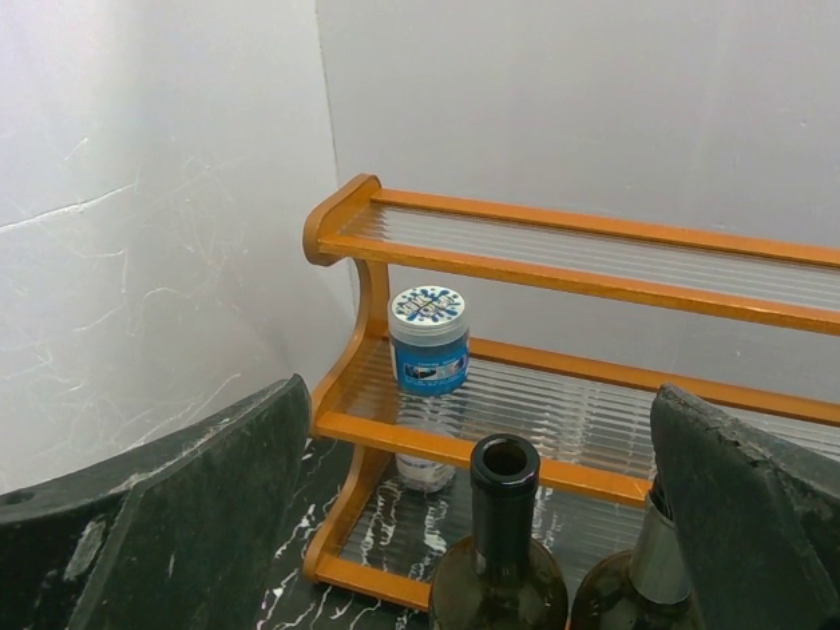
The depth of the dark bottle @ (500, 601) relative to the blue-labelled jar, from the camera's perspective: closer.
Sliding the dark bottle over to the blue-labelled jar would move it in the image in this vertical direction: up.
